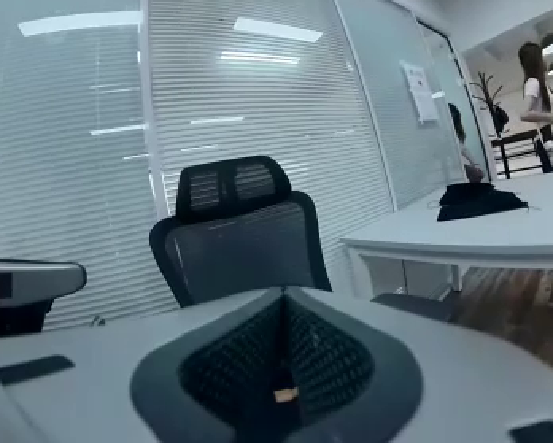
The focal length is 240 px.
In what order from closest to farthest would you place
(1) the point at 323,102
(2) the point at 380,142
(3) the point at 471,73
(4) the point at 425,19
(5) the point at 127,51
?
(5) the point at 127,51 < (1) the point at 323,102 < (2) the point at 380,142 < (4) the point at 425,19 < (3) the point at 471,73

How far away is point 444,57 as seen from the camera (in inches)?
73.33

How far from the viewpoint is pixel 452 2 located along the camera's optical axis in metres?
1.777

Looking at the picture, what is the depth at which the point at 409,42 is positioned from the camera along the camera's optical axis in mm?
1473

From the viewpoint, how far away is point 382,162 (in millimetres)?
1230

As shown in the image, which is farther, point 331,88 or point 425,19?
point 425,19

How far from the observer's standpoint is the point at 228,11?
2.639 ft

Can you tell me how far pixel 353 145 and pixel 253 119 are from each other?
542mm

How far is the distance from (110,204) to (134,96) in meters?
0.376

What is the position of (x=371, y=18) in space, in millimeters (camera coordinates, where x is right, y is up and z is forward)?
(688, 1415, 1252)

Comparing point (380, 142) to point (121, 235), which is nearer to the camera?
point (121, 235)

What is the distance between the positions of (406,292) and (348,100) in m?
1.138

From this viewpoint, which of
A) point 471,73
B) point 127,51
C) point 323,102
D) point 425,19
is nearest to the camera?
point 127,51

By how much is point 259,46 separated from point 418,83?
134.8 centimetres

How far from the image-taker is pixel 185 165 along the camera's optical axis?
30.79 inches

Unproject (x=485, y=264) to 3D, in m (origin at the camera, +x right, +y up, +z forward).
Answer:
(0.573, -0.147, 0.555)

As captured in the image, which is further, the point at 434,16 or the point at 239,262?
the point at 434,16

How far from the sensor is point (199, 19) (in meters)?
0.753

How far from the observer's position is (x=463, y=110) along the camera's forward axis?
194.7 cm

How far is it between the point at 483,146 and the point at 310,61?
2.477 meters

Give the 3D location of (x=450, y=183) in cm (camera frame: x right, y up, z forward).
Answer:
(135.6, 24.2, 162.0)

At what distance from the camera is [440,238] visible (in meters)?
0.696

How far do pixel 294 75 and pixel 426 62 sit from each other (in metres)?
1.543
